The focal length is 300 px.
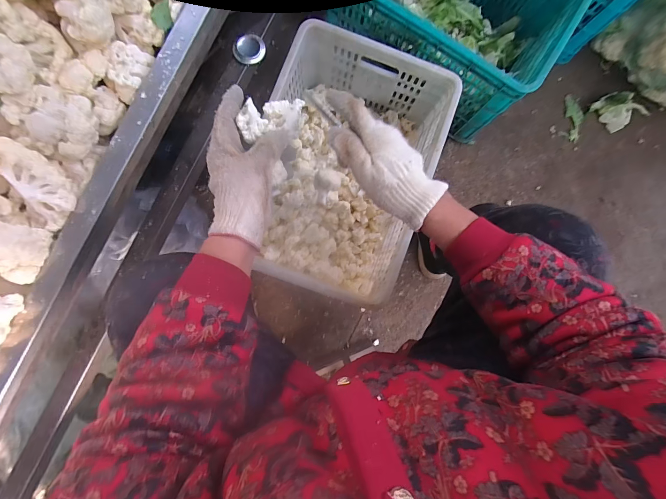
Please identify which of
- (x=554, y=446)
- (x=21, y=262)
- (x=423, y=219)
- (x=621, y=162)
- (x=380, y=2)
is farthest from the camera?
(x=621, y=162)

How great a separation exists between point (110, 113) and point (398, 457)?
0.52 metres

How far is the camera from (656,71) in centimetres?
82.3

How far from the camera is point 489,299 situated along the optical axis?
12.49 inches

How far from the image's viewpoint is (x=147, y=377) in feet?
0.88

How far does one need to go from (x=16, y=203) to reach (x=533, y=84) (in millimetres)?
885

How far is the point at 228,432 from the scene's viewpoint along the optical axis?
0.30 meters

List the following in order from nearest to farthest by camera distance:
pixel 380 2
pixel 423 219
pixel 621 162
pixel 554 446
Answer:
pixel 554 446 → pixel 423 219 → pixel 380 2 → pixel 621 162

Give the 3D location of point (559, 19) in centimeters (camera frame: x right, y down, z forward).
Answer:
(53.7, -54.5, 72.2)

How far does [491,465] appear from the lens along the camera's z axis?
171 mm

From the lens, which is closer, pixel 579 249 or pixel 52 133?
pixel 579 249

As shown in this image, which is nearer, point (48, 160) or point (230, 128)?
point (230, 128)

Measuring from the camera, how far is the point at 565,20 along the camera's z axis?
2.190 feet

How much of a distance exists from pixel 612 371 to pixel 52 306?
0.59 m

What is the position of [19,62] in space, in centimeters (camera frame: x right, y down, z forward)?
(-34.6, -20.7, 33.7)

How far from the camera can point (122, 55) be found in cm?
41.4

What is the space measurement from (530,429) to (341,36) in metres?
0.71

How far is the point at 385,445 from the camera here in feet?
0.65

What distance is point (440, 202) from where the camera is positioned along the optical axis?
333 millimetres

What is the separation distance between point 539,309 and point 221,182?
343 millimetres

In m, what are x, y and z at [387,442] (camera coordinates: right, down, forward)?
(0.036, 0.127, 0.201)

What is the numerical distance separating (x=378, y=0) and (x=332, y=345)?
2.717ft

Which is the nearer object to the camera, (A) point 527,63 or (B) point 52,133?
(B) point 52,133
